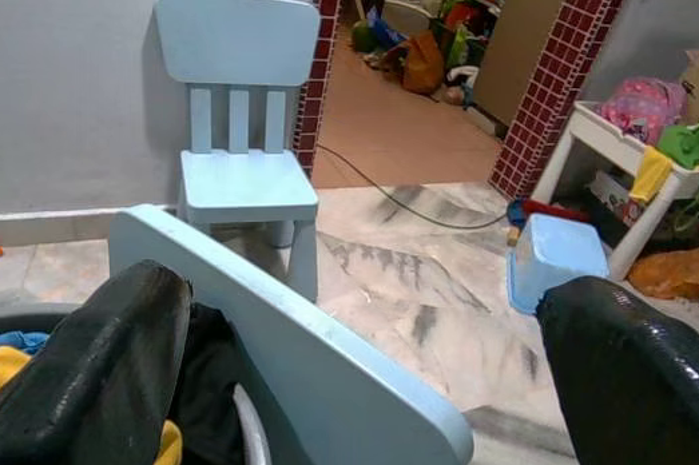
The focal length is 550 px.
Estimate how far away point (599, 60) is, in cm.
167.9
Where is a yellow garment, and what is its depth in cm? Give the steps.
Pixel: (654, 169)
Opposite edges: (643, 201), (661, 152)
Span in pixels = √((661 - 643)² + (201 - 152)²) = 52 px
Physical span ≈ 13.7 cm
Depth = focal length · physical span / span in pixels = 550 · 13.7 / 52 = 144.9 cm
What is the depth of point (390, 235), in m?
1.639
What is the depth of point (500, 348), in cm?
135.2
